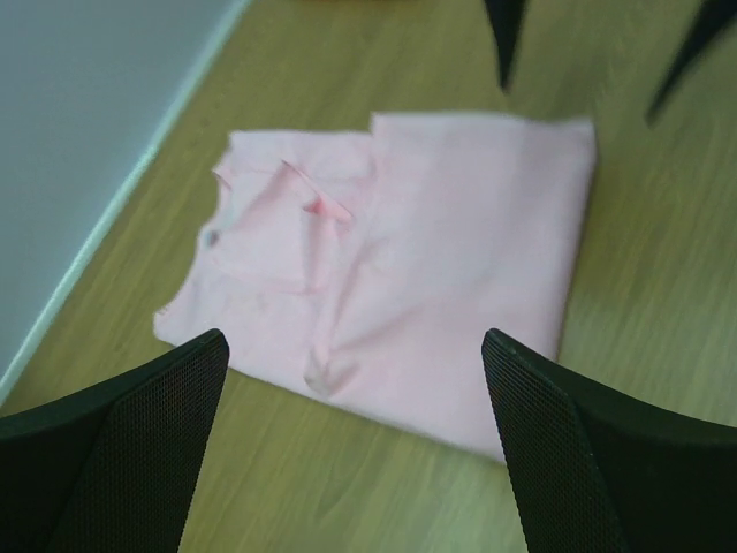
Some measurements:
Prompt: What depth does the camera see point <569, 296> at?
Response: 0.329 meters

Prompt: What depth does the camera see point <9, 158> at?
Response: 0.512 meters

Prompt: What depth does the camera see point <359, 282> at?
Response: 0.371 meters

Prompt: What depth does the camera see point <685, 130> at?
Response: 0.334 meters

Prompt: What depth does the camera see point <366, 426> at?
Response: 0.356 meters

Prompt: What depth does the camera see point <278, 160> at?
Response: 0.474 meters

